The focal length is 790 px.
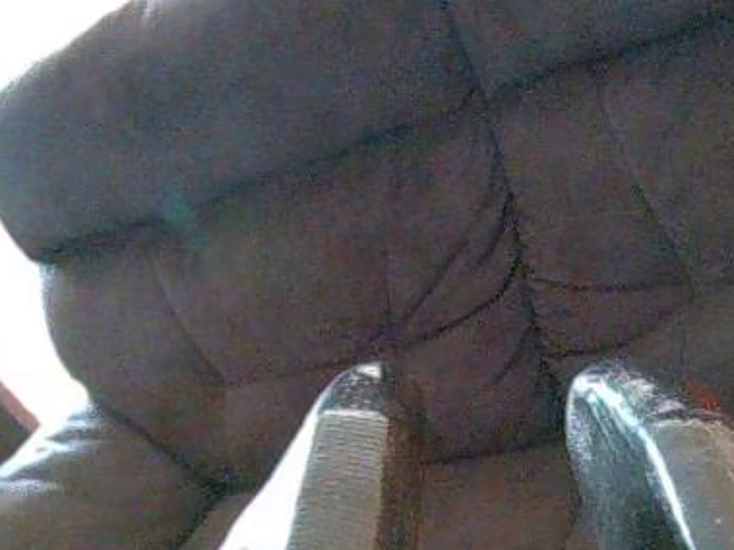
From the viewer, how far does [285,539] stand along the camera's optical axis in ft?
0.20

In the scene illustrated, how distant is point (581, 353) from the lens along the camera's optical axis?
0.64 meters

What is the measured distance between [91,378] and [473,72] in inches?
23.38

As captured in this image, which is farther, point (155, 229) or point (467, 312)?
point (155, 229)

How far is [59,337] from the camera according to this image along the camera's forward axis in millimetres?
972

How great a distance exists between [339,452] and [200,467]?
889 mm

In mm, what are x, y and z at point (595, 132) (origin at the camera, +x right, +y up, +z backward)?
(173, 107, -582)

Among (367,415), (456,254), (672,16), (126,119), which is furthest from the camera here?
(126,119)

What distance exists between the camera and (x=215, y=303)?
82.7cm

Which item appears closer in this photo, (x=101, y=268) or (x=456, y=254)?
(x=456, y=254)

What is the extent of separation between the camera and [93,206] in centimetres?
88.2

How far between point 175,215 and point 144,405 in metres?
0.23

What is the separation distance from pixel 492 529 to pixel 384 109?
35.9 centimetres

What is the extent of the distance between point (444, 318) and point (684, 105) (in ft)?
0.89

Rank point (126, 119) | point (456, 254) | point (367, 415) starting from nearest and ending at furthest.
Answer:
1. point (367, 415)
2. point (456, 254)
3. point (126, 119)

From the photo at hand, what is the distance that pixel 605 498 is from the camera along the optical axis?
8.1cm

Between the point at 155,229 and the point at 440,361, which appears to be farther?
the point at 155,229

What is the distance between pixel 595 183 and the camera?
0.59m

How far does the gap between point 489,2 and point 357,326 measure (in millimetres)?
311

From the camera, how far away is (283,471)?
0.07 metres

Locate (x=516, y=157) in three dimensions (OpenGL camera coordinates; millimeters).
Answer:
(122, 93, -627)

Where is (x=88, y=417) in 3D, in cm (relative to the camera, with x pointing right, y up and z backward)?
(-33.0, -17.2, -96.5)

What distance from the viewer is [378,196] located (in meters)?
0.70
